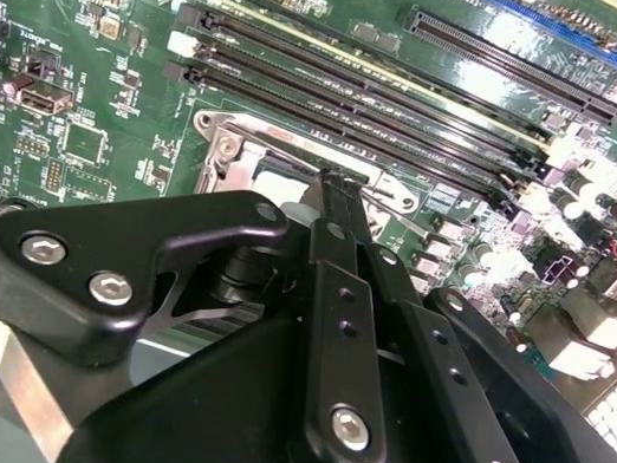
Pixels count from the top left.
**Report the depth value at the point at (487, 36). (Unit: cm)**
17.5 centimeters

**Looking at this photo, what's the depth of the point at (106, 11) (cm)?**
17.1 centimeters

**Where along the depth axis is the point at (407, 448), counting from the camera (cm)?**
7.6 centimeters

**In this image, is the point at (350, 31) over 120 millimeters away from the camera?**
yes

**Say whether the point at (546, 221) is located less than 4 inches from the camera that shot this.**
no

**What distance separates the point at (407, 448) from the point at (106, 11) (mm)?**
177 millimeters

